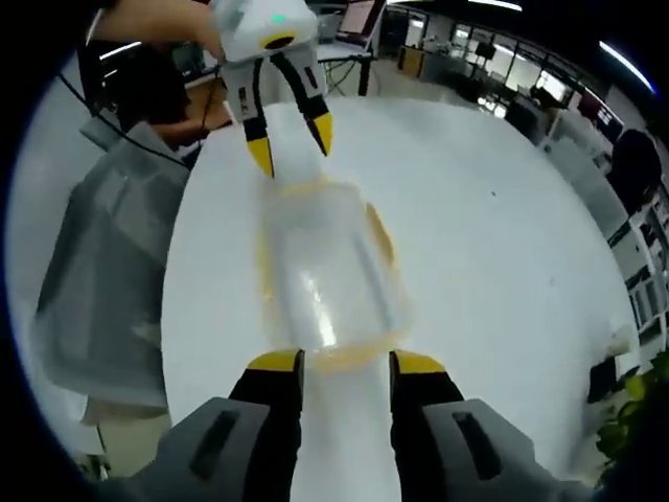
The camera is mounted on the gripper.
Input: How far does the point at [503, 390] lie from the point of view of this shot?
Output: Approximately 0.176 m.
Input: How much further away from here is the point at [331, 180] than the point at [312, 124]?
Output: Approximately 0.136 m.
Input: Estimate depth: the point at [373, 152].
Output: Approximately 0.389 m.
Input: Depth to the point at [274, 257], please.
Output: Approximately 0.260 m.
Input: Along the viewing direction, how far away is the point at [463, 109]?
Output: Approximately 0.644 m.
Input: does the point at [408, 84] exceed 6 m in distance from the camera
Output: No.
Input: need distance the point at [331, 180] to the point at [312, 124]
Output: Approximately 0.137 m.
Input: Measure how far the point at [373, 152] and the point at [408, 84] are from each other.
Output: Approximately 4.117 m.
